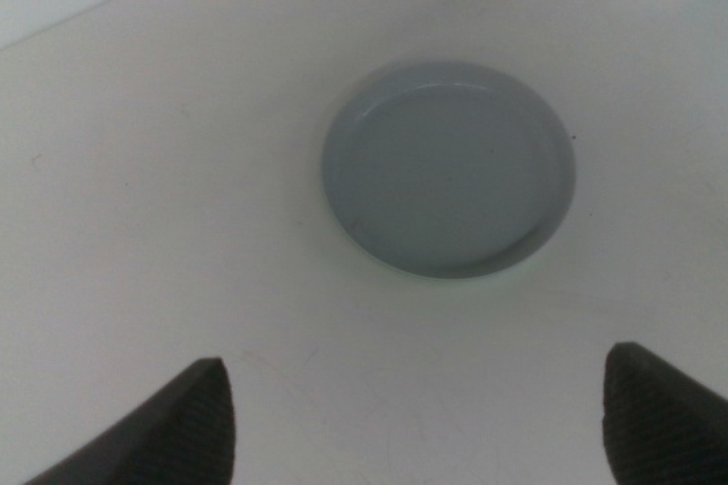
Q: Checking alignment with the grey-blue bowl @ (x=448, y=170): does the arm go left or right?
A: right
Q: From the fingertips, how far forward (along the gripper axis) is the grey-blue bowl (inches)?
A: 14.5
